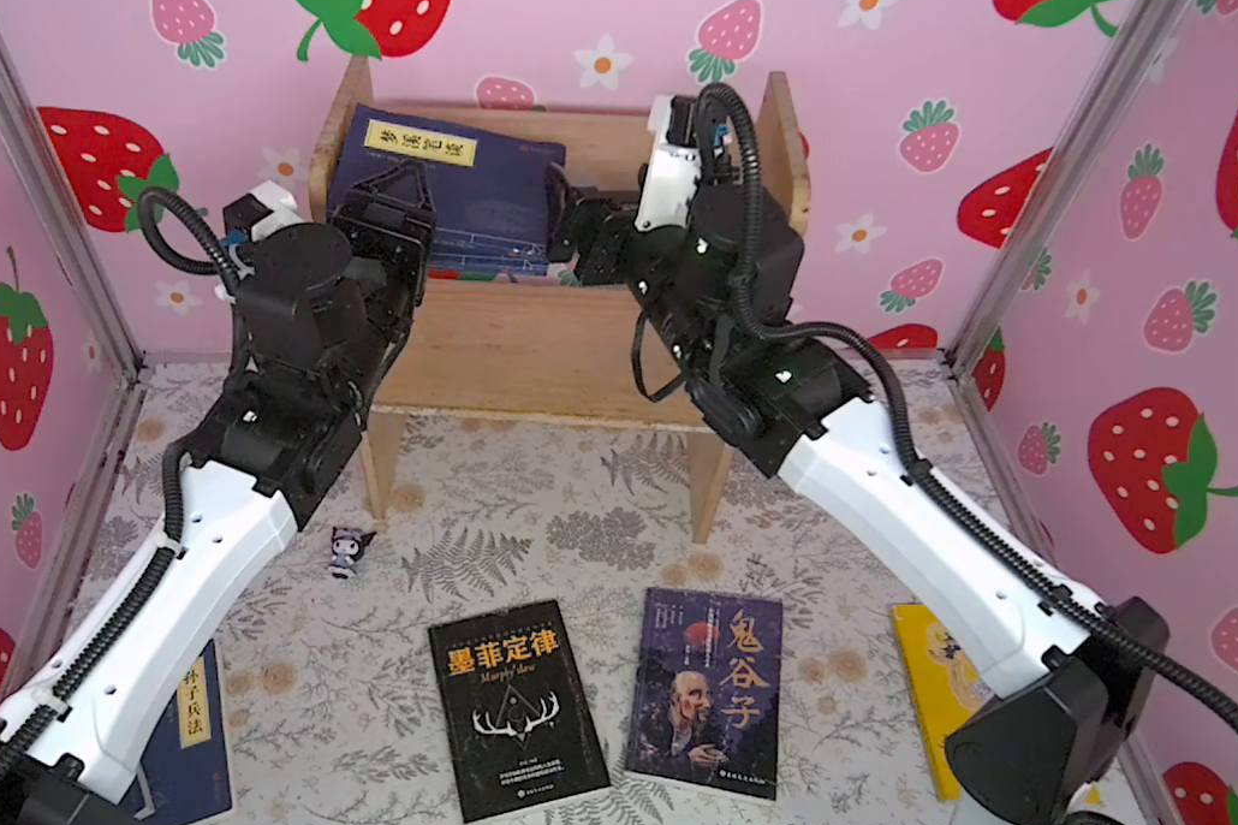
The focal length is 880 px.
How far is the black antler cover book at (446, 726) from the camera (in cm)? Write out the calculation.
Edge pixels: (426, 629), (466, 824)
Physical size ≈ 20.2 cm
Size in the image = √((466 − 426)² + (824 − 629)²) = 199 px
Depth = focal length × physical size / size in the image = 880 × 20.2 / 199 = 89.3 cm
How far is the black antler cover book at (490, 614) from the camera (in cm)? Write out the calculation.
Edge pixels: (426, 629), (555, 599)
Physical size ≈ 14.5 cm
Size in the image = √((555 − 426)² + (629 − 599)²) = 132 px
Depth = focal length × physical size / size in the image = 880 × 14.5 / 132 = 96.7 cm
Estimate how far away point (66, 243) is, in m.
1.089
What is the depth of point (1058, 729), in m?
0.445
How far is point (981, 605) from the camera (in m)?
0.479
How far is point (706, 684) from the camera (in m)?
0.915
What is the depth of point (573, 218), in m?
0.626
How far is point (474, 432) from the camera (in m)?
1.156
